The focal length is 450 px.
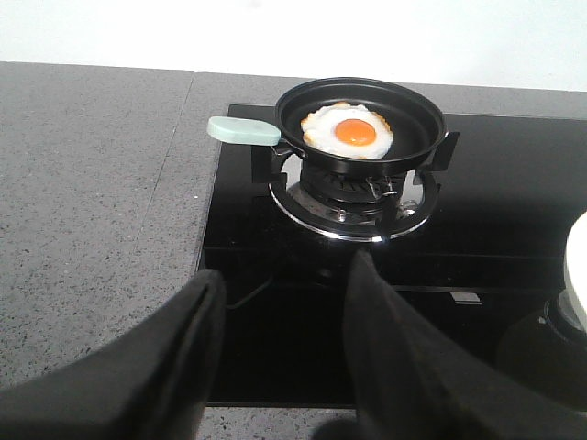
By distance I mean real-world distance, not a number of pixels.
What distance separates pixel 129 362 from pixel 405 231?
37.9 cm

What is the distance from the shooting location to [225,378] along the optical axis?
1.040 feet

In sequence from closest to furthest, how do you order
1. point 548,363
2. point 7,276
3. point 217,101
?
point 548,363 < point 7,276 < point 217,101

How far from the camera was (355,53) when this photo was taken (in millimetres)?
677

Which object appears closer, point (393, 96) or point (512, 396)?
point (512, 396)

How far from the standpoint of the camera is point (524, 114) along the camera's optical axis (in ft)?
2.12

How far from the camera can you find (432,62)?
0.69 metres

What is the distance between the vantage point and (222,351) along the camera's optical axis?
329 mm

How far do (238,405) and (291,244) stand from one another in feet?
0.50

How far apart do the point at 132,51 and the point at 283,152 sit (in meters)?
0.37

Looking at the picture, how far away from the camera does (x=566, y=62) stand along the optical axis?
69.2 cm

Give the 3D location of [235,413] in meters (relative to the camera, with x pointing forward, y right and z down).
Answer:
(0.301, -0.039, 0.142)

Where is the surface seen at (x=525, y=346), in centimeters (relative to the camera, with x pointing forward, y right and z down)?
(34.8, 17.7, 11.3)

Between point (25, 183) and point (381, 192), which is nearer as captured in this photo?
point (381, 192)

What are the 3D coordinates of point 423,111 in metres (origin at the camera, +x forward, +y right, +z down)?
(0.459, 0.131, -0.090)

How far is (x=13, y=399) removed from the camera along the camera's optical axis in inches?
2.43

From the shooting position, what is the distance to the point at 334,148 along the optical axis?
41.7cm

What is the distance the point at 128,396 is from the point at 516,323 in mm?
369

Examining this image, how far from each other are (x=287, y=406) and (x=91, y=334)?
0.515 feet

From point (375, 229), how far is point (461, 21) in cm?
39.6

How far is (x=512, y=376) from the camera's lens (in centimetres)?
32.9

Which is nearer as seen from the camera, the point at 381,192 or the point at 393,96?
the point at 381,192

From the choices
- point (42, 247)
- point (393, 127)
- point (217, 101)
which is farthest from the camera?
point (217, 101)
